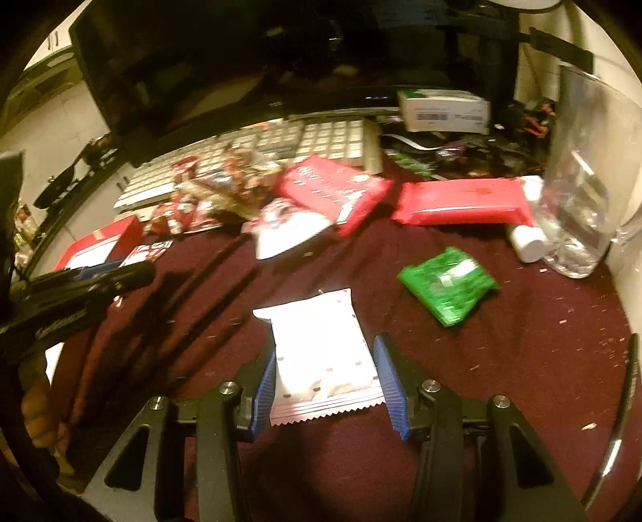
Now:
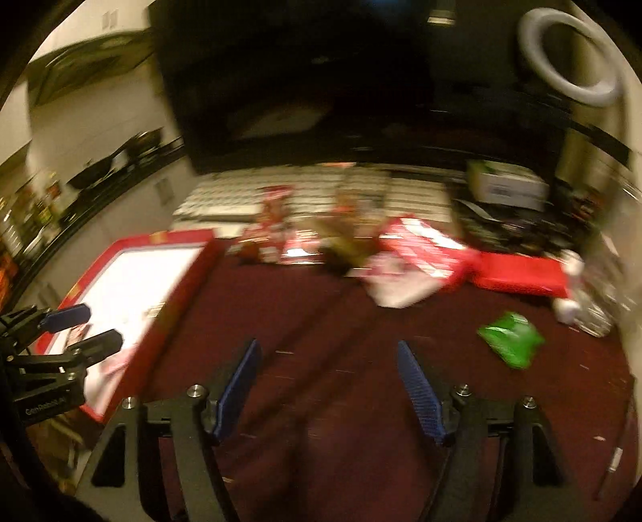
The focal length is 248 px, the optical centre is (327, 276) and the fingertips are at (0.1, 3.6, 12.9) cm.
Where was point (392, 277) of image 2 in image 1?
[276, 224]
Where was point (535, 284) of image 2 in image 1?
[476, 210]
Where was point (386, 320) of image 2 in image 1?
[268, 274]
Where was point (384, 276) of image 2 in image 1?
[269, 224]
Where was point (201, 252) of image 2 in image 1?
[120, 238]
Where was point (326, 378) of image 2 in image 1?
[196, 346]
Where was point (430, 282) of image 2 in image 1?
[323, 223]
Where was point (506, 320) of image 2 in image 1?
[439, 261]
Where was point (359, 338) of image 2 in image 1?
[235, 298]
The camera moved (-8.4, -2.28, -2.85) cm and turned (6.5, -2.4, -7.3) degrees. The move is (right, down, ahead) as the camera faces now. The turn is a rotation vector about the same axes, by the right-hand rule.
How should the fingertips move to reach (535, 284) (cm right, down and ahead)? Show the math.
Same point in image 1: (476, 210)
Lens distortion: too large to triangulate
Depth by eye ≈ 17.5 cm
Right of the camera ≈ 20.0 cm
Down from the camera ≈ 0.8 cm
From the fingertips = (right, down, depth) − fingertips = (20.0, 0.8, 17.5) − (0.1, 3.6, 12.9) = (19.9, -2.8, 4.6) cm
Between the fingers? no
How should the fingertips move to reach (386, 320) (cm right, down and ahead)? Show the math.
Same point in image 1: (268, 274)
Lens distortion: small
Corrected for the turn = (268, 274) rotated by (-6.5, 2.4, 7.3) degrees = (278, 295)
Shift in x = 278 − 386 = -108 px
Pixels from centre = 278 − 327 = -49 px
Depth = (focal length × move right − pixels from centre × move ahead) / shift = (248 × (-8.4) − (-49) × (-2.85)) / (-108) = (-2083.2 − 139.65) / (-108) = -2222.85 / (-108) = 20.6 cm
Right of the camera ≈ 5.1 cm
Down from the camera ≈ 3.8 cm
From the fingertips = (right, down, depth) − fingertips = (5.1, 3.8, 20.6) − (0.1, 3.6, 12.9) = (5.0, 0.2, 7.7) cm
Between the fingers? no
